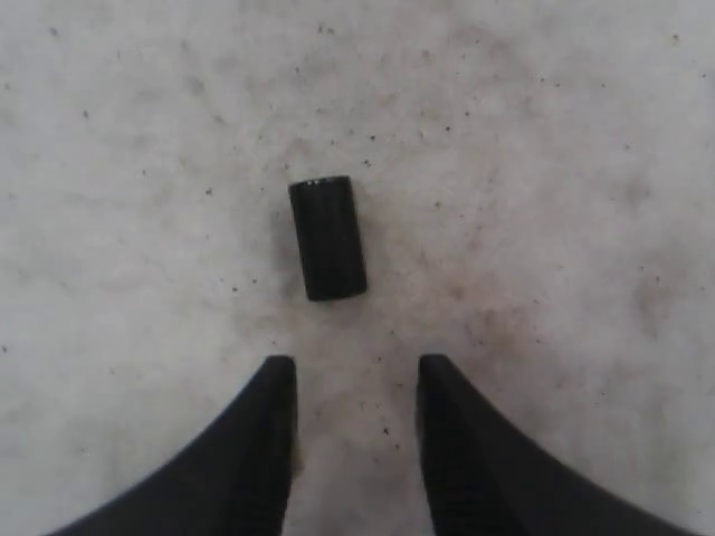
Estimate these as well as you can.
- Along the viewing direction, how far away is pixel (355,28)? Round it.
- roughly 16 centimetres
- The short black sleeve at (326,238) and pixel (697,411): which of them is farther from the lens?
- pixel (697,411)
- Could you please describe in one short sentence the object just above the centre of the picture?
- It is a short black cylinder lying on its side.
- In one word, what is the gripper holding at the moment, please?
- Nothing
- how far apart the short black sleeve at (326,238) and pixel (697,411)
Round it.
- roughly 13 centimetres
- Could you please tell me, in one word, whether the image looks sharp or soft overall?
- Soft
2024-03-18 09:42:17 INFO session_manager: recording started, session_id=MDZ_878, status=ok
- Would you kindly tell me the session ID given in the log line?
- The session ID is MDZ_878.
